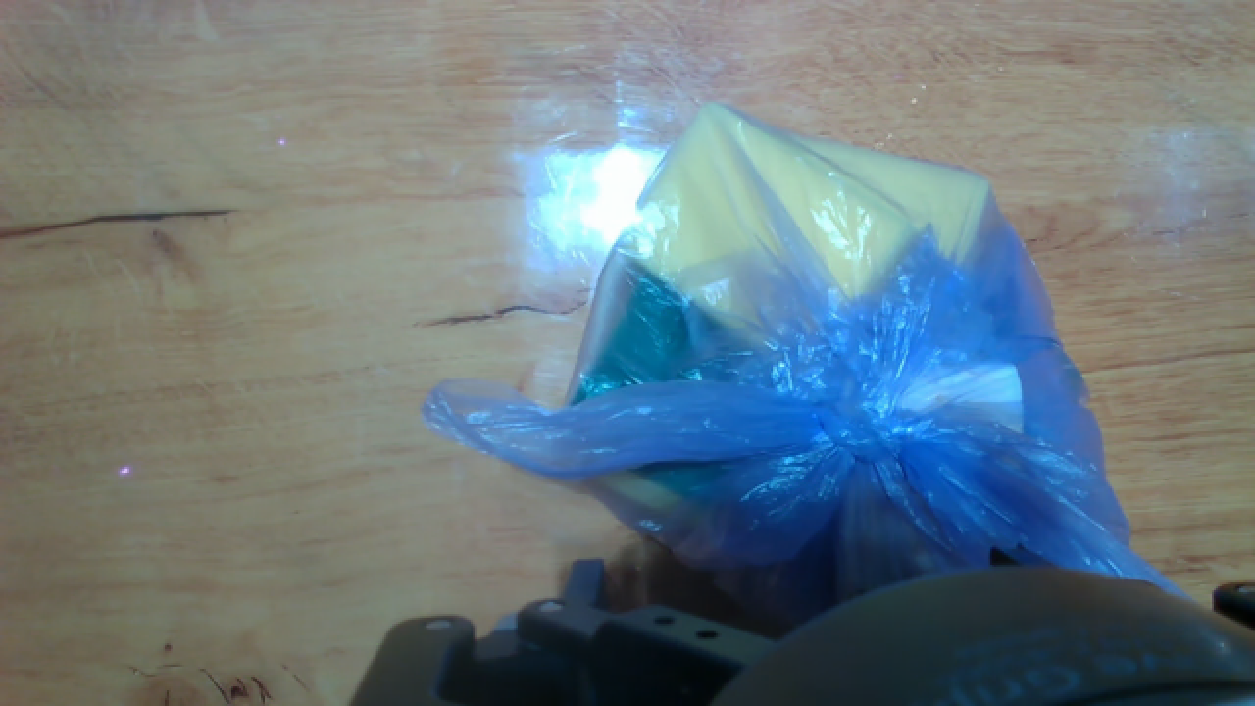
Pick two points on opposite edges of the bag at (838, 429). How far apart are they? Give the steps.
Real size: about 20.0 cm
Edge pixels: (739, 601), (983, 179)
Apparent size = sqrt((983 - 739)^2 + (601 - 179)^2) = 487 px
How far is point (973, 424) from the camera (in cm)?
32.0
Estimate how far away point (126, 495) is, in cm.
43.1
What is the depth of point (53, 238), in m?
0.428
